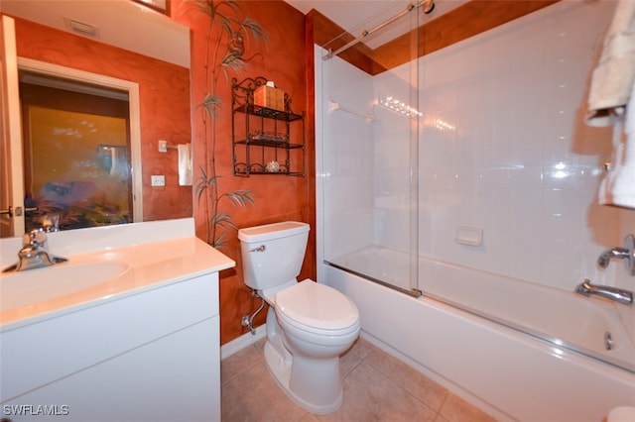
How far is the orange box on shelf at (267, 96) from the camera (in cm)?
149.2
